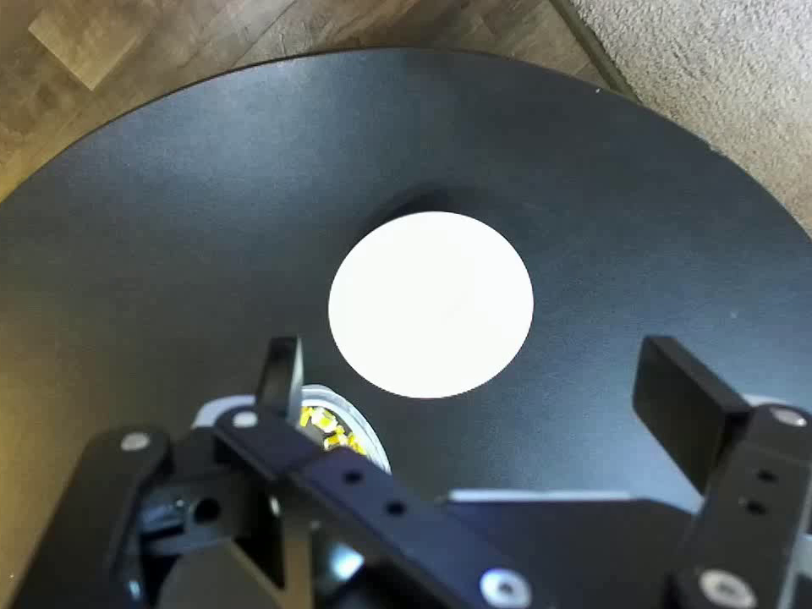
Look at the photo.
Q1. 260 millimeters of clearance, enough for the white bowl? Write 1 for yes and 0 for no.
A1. 1

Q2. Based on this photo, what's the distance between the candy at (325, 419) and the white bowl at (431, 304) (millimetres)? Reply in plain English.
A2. Estimated: 161 millimeters.

